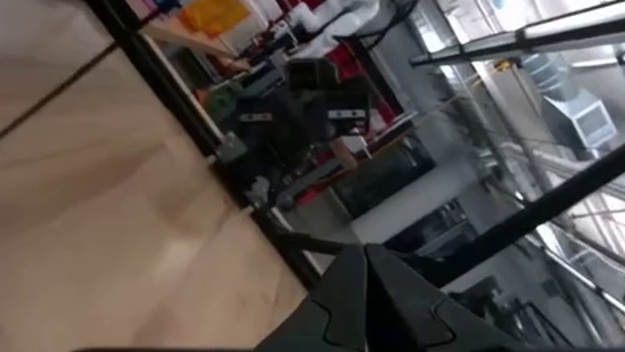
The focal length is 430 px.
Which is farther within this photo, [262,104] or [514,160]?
[514,160]

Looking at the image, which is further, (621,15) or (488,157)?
(488,157)

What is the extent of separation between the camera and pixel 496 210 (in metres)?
4.74

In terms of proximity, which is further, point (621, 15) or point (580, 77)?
point (580, 77)

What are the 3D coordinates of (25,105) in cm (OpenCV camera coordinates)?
(-25.5, -6.2, 38.9)

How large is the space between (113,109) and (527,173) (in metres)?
4.95

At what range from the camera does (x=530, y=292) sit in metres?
4.60

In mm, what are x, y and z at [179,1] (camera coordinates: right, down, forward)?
(-108, -141, 356)

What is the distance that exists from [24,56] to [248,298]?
367 millimetres

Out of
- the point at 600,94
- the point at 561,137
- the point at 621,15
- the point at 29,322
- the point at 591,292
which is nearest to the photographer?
the point at 29,322

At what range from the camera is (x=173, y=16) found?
411mm

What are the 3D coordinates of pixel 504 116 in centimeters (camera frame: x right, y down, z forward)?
(213.1, -65.9, 471.0)

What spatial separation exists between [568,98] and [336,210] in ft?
8.52

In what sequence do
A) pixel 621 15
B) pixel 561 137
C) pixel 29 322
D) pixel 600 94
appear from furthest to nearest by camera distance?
1. pixel 561 137
2. pixel 600 94
3. pixel 621 15
4. pixel 29 322

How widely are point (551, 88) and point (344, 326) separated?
4695mm

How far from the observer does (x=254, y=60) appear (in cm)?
267.6

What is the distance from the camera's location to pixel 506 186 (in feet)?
15.60

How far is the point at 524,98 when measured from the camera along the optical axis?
4.66 metres

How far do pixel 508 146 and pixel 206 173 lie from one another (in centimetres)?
467.0

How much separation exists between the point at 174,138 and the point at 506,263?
4673 mm

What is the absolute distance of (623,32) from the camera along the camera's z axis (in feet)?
6.48

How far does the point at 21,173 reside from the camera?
33.4 centimetres

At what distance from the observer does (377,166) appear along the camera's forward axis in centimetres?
480.9
